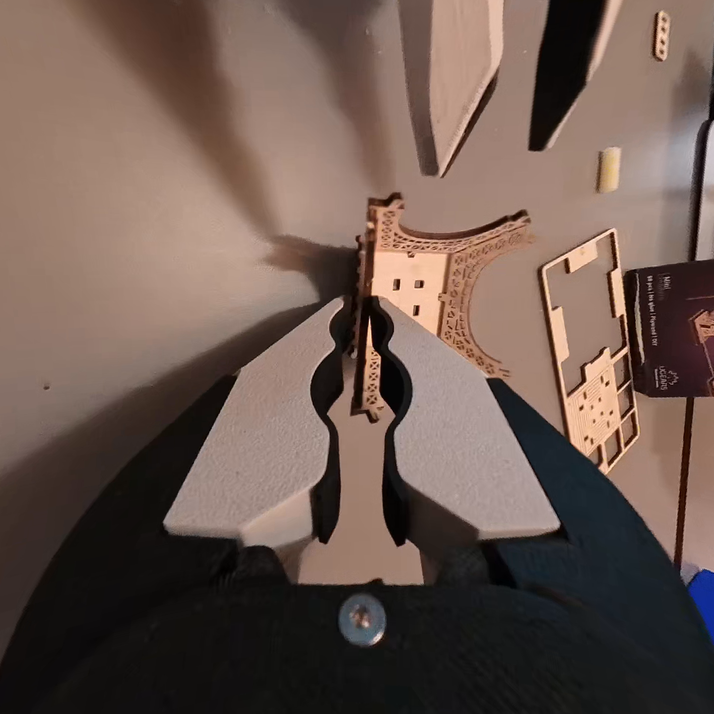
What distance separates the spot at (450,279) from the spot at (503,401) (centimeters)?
8.6 centimetres
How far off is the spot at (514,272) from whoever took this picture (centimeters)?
21.7 centimetres
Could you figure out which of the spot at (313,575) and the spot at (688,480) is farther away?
The spot at (688,480)
